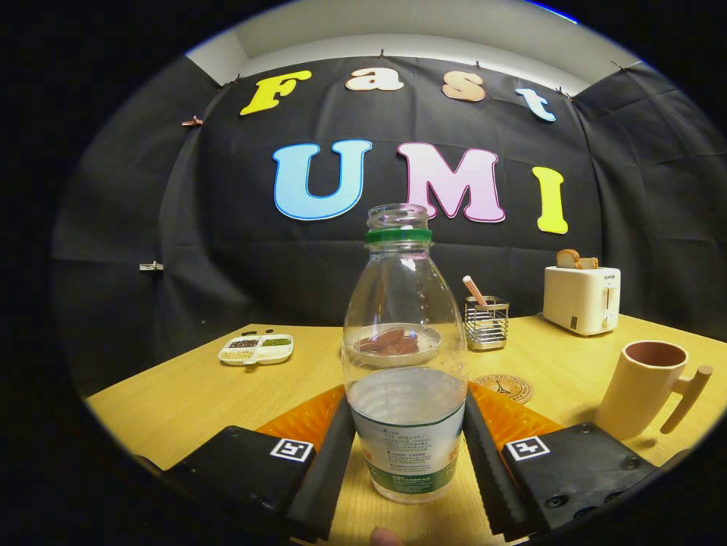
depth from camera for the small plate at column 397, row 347 About 9.5 centimeters.
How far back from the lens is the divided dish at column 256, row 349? About 42.5 centimeters.
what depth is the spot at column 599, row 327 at About 34.1 centimeters.
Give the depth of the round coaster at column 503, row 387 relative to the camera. About 24.2 centimeters.
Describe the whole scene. A fisheye view shows a gripper with black and orange fingers on either side of a clear bottle with a green ring at its neck. On the wooden table are a divided dish, a plate of reddish-brown food, a metal wire holder, a toaster, a round coaster and a mug. Colorful letters spelling "Fast UMI" hang on a black cloth backdrop.
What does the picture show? A gripper is positioned around a clear plastic bottle on a wooden table, with kitchen items and a black backdrop behind it.
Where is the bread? The bread is in the slots on top of the white toaster.
